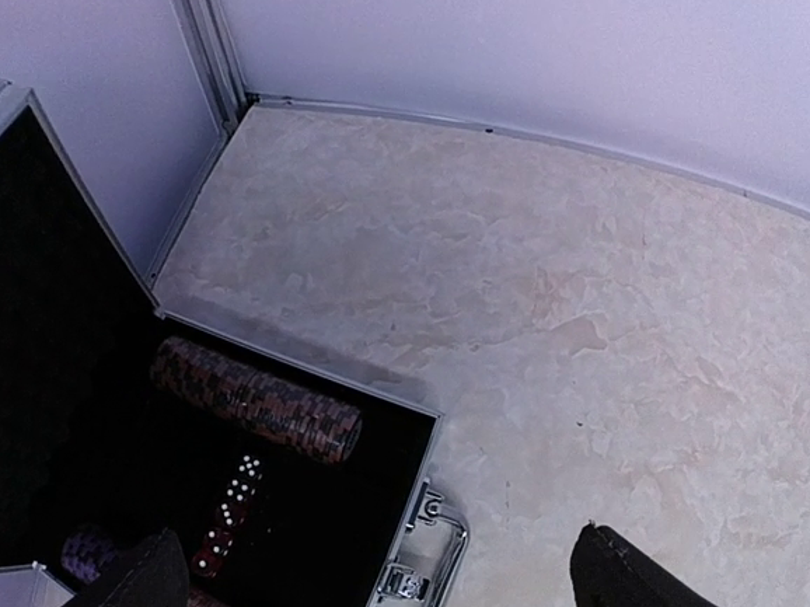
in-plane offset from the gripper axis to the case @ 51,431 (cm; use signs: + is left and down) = (19.5, 8.5)
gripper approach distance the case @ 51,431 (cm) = 13.5
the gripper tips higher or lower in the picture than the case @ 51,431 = lower
